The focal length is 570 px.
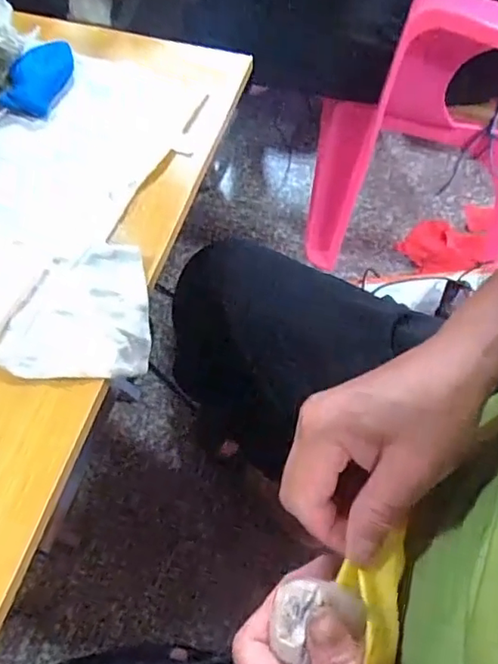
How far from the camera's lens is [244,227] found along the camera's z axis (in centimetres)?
111.3

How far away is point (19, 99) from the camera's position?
503mm

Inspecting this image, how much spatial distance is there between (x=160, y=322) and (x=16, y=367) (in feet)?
2.077

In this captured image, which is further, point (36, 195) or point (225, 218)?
point (225, 218)

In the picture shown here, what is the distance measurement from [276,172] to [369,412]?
100.9 cm

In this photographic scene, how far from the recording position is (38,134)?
0.496 metres

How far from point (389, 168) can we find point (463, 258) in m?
0.275

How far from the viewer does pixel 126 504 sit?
84.8cm

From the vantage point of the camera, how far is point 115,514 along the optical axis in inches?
33.03

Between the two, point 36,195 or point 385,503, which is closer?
point 385,503

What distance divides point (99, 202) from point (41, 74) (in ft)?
0.543

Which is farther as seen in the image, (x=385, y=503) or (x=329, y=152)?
(x=329, y=152)

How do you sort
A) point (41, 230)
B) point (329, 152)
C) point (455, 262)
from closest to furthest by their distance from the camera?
point (41, 230)
point (329, 152)
point (455, 262)

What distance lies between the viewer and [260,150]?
3.997 feet

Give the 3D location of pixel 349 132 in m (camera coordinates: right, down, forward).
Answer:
(0.155, -0.309, 0.876)

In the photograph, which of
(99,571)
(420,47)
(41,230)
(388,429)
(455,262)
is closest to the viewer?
(388,429)

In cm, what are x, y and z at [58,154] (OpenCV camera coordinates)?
(-16.4, -15.3, 48.6)

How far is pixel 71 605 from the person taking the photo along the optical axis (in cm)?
76.6

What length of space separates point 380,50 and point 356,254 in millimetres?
364

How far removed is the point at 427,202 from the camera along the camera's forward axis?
3.764 feet

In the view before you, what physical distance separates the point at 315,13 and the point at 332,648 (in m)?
1.042

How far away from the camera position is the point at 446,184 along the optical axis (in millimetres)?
1160

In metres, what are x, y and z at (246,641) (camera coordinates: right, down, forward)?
(-0.001, 0.136, 0.253)
